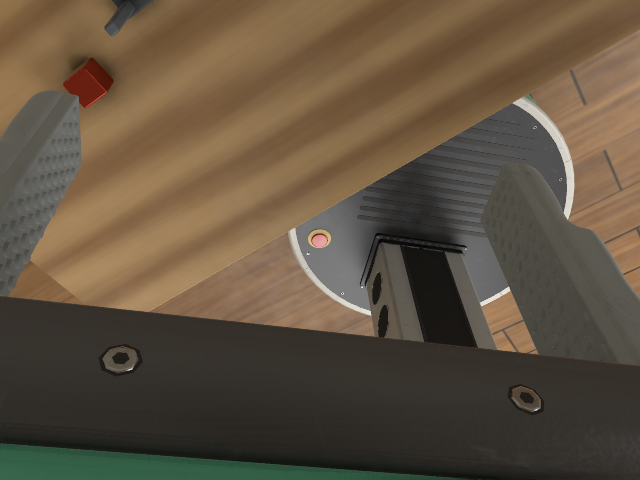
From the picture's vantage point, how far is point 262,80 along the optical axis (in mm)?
478

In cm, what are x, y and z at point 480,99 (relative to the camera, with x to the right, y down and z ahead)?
(13.1, -11.5, 49.5)

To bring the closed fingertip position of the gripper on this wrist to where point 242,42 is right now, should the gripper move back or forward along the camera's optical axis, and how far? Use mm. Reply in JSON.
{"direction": "forward", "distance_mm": 296}

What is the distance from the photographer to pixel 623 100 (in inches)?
54.30

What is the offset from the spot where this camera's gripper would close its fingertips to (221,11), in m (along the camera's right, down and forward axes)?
(-0.066, -0.146, 0.282)

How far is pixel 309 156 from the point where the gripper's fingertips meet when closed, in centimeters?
36.0

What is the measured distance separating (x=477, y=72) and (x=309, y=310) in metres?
1.291

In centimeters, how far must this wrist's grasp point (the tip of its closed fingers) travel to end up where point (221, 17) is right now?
32.5

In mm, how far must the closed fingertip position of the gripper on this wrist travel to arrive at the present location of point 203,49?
333

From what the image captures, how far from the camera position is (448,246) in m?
1.253

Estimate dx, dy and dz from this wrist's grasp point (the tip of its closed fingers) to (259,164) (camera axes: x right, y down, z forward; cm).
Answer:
(-4.5, -4.4, 35.9)

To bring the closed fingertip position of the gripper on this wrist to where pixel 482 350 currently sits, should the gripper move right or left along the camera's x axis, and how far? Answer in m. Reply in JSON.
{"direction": "right", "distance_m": 0.029}

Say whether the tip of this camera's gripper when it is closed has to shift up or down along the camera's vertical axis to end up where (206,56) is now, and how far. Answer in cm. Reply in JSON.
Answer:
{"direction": "up", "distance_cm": 11.9}

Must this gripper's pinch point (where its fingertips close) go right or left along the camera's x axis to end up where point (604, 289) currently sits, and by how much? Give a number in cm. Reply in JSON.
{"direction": "right", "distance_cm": 6.4}

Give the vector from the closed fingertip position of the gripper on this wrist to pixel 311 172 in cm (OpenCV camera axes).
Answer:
(-0.1, -3.8, 36.6)

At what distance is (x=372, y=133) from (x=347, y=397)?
452 mm

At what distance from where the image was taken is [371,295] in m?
1.240

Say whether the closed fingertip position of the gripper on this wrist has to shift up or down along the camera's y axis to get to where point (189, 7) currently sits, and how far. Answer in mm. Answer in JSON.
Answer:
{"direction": "up", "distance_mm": 148}

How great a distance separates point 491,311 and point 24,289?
1294mm

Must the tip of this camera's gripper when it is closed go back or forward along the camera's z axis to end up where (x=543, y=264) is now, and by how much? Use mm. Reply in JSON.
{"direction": "back", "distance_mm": 27}
